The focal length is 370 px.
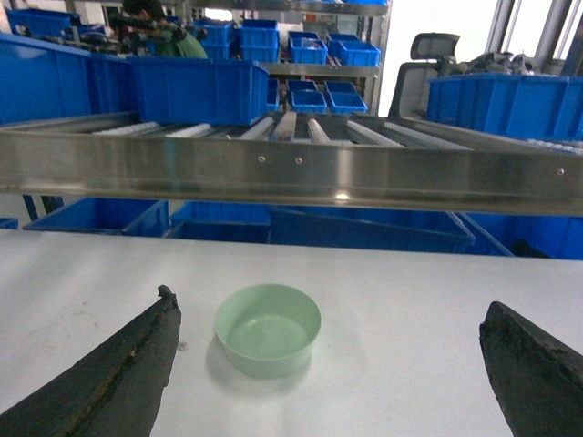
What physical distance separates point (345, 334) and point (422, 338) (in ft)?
0.313

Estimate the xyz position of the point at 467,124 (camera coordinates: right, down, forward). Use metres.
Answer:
(0.469, -0.289, 1.021)

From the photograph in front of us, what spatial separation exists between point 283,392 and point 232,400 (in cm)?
5.2

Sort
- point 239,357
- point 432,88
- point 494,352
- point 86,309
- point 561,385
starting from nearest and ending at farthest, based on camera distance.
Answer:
point 561,385 < point 494,352 < point 239,357 < point 86,309 < point 432,88

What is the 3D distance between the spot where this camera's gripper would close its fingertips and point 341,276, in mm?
466

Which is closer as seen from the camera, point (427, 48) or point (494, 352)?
point (494, 352)

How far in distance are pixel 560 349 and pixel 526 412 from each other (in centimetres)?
1.7

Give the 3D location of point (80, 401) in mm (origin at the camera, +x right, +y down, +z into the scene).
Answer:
(-38, 30, 64)

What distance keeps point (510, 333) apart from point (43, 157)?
66.3 centimetres

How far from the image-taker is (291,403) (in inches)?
14.54

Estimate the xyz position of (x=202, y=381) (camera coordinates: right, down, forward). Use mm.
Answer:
(-102, 163, 386)

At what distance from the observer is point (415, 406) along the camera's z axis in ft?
1.221

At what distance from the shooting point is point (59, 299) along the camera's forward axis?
1.605 feet

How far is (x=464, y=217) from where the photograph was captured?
3.168ft

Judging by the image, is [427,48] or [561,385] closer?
[561,385]

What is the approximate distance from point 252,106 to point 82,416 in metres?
1.025

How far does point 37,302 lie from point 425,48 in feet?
6.042

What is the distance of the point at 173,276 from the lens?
1.778 ft

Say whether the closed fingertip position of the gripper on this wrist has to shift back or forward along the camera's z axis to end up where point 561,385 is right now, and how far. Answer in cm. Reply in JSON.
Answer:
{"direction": "back", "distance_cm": 2.8}

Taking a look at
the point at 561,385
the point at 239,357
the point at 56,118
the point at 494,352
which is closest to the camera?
the point at 561,385

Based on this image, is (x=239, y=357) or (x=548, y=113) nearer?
(x=239, y=357)

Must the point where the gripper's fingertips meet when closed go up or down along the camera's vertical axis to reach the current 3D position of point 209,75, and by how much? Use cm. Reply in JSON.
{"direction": "up", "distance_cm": 42.2}

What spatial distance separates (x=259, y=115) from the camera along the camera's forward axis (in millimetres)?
1098

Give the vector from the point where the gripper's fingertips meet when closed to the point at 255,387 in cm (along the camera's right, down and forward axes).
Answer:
(-5.5, 14.4, 28.2)

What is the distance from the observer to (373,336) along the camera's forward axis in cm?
45.4

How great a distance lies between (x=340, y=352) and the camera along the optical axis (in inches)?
16.90

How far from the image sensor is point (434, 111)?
1.196 m
